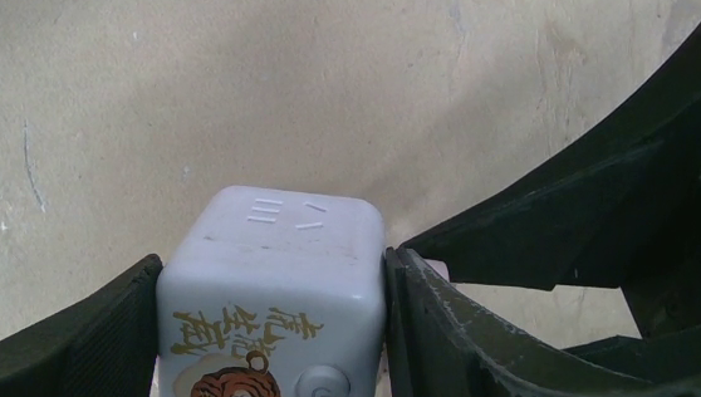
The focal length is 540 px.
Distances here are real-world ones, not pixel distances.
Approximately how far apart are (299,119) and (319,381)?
0.444 ft

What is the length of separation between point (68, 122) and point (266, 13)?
9.3cm

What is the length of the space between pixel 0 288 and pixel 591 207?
0.682 ft

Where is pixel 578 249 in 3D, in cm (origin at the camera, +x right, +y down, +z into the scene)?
(6.7, 1.5, 16.4)

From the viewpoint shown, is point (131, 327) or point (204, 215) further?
point (204, 215)

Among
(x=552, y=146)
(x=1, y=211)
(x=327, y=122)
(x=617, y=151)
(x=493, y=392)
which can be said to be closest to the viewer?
(x=493, y=392)

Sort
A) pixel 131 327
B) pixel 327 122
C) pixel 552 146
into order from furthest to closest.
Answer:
pixel 552 146 > pixel 327 122 > pixel 131 327

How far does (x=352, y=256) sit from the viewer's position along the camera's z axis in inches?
5.49

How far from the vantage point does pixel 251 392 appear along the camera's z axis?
0.435 feet

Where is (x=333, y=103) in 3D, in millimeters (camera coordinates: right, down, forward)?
(-8, -43, 245)

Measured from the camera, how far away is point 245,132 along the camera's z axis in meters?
0.230

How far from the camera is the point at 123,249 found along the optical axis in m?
0.215

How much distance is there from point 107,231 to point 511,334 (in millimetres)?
172

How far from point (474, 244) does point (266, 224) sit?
6.4 centimetres

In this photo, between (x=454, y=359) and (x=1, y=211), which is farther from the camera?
(x=1, y=211)

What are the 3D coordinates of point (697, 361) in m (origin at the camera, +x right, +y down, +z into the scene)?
(0.068, 0.032, 0.111)

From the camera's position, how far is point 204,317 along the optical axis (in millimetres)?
128

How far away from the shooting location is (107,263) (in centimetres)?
21.3

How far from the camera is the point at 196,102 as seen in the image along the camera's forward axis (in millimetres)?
220

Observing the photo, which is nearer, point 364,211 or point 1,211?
point 364,211

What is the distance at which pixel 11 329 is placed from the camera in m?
0.202

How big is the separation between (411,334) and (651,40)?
0.279 meters

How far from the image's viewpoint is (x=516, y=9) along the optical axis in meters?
0.280
